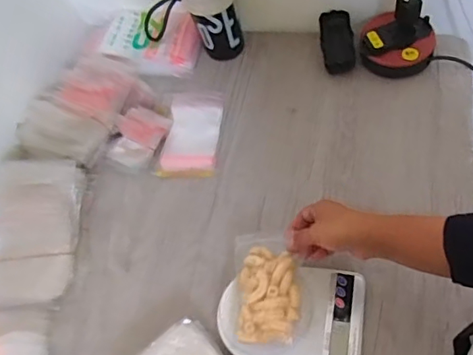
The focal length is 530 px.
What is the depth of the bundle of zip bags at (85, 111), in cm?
81.3
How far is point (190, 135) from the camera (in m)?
0.822
